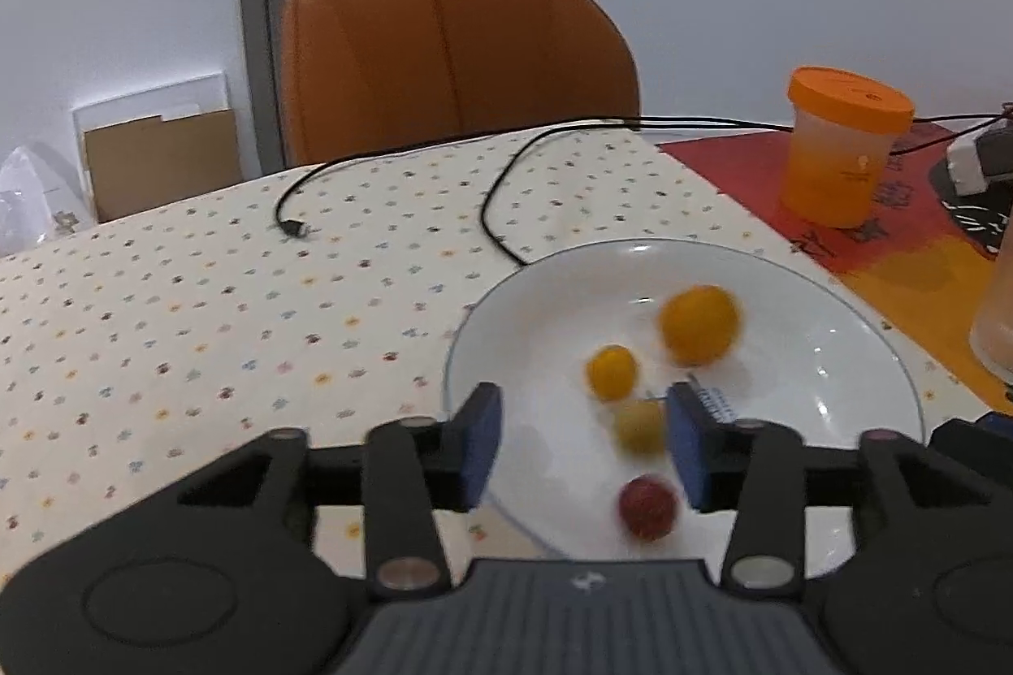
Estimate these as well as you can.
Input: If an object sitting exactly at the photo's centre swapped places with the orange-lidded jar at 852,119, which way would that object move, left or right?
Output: Right
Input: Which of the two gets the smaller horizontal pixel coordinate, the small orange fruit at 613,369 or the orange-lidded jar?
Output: The small orange fruit
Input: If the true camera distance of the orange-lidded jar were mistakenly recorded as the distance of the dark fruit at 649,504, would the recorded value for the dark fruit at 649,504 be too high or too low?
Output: Too high
